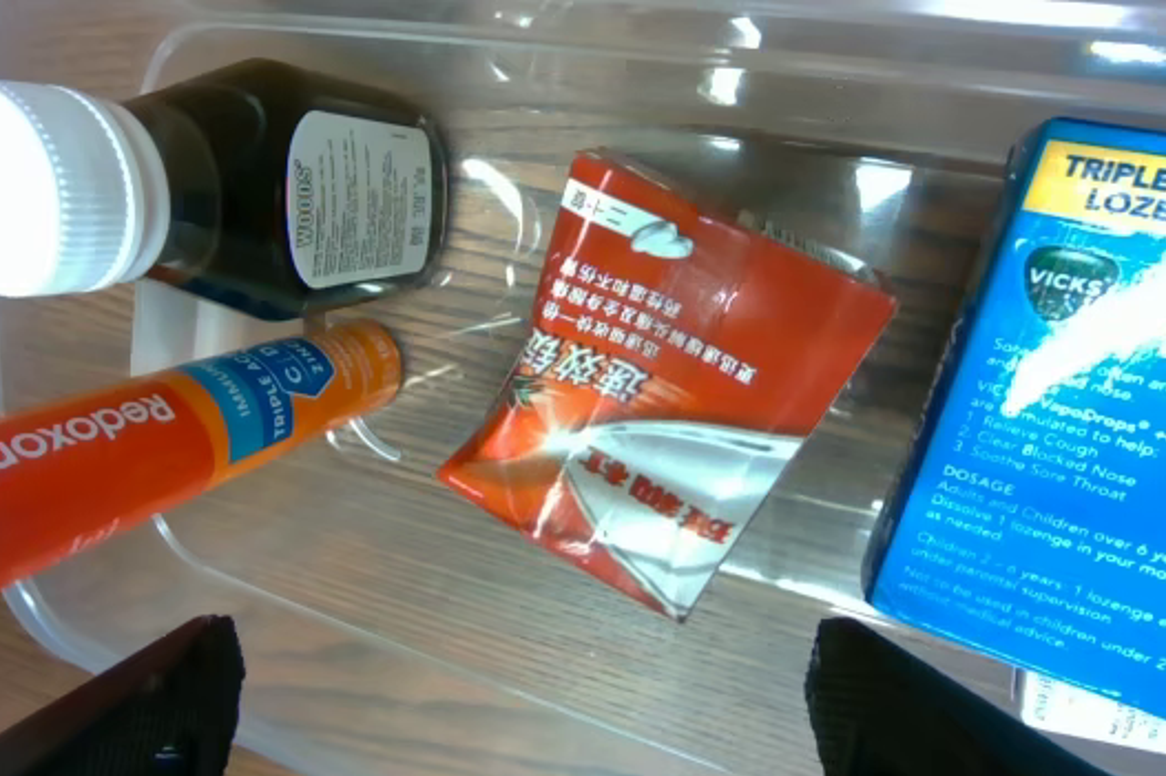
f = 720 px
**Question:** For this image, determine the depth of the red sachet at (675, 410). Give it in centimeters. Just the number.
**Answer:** 15.1

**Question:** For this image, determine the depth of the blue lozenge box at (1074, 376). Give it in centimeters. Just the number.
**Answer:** 10.2

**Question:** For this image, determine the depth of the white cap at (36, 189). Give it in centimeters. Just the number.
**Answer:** 9.5

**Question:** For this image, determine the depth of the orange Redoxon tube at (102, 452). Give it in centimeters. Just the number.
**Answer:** 12.1

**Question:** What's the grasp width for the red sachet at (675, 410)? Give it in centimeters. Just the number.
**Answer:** 6.0

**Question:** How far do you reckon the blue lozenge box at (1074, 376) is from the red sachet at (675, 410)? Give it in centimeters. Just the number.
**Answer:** 6.8

